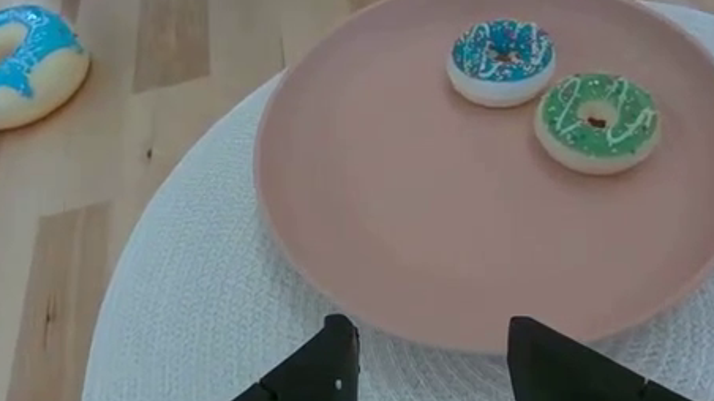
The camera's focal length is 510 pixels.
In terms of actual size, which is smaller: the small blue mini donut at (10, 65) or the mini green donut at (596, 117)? the mini green donut
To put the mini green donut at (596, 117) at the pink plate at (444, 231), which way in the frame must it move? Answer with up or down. down
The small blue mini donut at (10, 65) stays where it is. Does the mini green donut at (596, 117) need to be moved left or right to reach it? left
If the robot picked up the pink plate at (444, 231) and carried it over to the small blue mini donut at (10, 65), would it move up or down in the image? up
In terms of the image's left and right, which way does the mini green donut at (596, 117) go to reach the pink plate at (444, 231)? left
